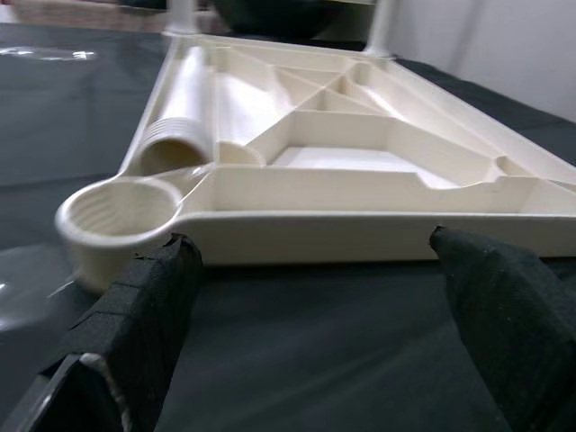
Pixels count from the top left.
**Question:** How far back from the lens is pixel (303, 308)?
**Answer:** 6.9in

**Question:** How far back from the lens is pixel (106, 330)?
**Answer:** 2.4in

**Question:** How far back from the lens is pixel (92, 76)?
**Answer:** 18.6in

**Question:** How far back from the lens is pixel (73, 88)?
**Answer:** 16.7in

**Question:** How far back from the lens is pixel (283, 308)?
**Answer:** 6.8in

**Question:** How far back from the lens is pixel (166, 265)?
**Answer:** 3.1in

